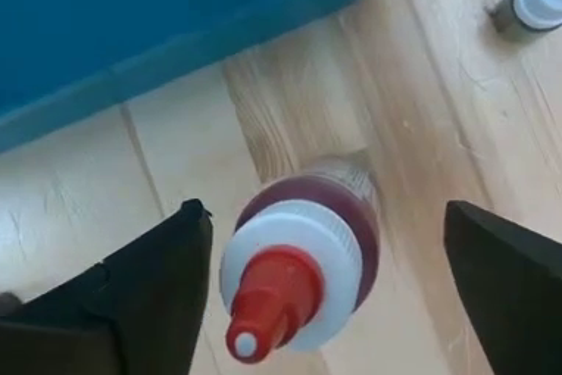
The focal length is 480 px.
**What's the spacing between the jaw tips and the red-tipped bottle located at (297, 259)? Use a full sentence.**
The red-tipped bottle located at (297, 259) lies roughly 1.0 in from the fingertips.

